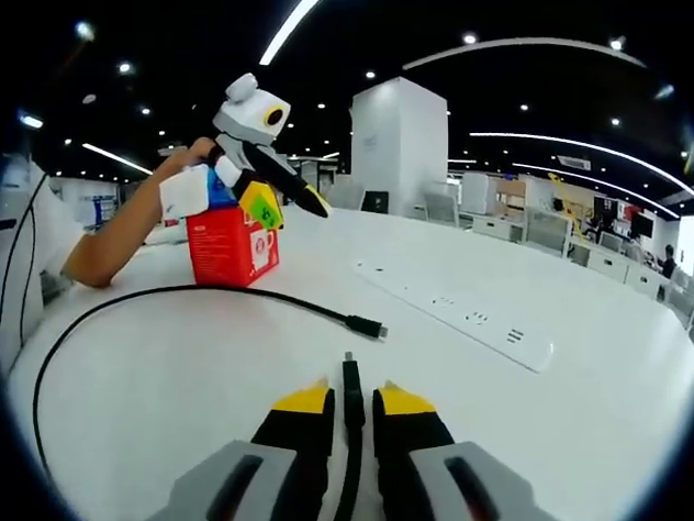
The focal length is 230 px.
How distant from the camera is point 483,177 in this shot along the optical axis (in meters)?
1.75

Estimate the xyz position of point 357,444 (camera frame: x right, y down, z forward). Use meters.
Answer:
(0.004, 0.077, 0.076)

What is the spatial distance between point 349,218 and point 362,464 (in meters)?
0.86

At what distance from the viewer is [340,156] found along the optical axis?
16.677 ft

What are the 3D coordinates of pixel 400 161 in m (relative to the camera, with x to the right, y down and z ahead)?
(0.628, -1.195, 2.552)

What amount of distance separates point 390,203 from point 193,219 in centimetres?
273.6

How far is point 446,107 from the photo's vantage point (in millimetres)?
2678

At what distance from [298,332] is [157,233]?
2.269 ft

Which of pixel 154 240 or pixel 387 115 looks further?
pixel 387 115

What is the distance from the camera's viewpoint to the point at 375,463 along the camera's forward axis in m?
0.07

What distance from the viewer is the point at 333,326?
0.594 ft

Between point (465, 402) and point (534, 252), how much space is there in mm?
635

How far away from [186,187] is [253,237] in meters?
0.10

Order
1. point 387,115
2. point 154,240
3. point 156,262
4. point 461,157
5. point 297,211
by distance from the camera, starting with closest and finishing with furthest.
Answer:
1. point 156,262
2. point 154,240
3. point 297,211
4. point 387,115
5. point 461,157

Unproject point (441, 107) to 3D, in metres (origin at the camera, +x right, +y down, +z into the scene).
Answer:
(1.355, -2.259, 2.642)

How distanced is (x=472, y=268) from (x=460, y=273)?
0.04 m

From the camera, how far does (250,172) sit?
0.19 m

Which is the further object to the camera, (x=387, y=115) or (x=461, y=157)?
(x=461, y=157)

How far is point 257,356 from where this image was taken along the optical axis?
141 mm

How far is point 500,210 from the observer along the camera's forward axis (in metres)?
2.09

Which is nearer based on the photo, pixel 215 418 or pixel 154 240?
pixel 215 418

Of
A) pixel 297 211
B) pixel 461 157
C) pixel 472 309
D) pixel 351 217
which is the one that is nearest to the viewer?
pixel 472 309

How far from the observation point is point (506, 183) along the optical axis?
214.5 cm
